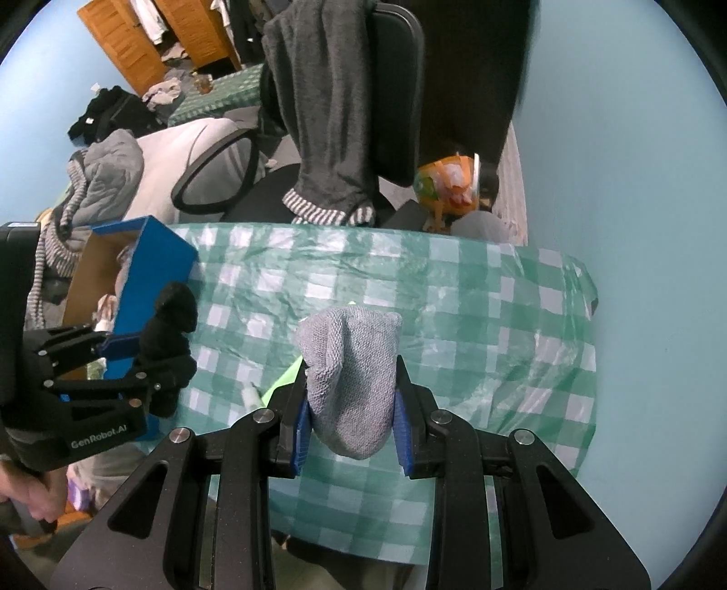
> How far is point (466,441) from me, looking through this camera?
6.4 cm or so.
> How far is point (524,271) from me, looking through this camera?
28.5 cm or so.
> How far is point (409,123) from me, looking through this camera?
36.0 cm or so.
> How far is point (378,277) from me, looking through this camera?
32.1 cm or so.
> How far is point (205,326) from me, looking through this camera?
34.5 cm or so.
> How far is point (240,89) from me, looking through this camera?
122.5 cm or so.
